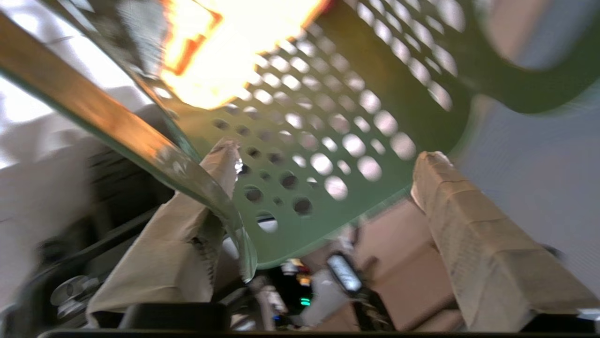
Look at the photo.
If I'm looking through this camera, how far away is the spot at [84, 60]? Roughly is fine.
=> About 43 cm from the camera.
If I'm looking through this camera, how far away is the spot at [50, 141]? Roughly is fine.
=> About 45 cm from the camera.
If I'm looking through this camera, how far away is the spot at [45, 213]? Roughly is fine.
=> About 48 cm from the camera.
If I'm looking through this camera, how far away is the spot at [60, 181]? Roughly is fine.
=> About 47 cm from the camera.
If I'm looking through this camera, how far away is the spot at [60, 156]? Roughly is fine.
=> About 46 cm from the camera.
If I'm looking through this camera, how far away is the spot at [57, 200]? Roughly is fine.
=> About 48 cm from the camera.
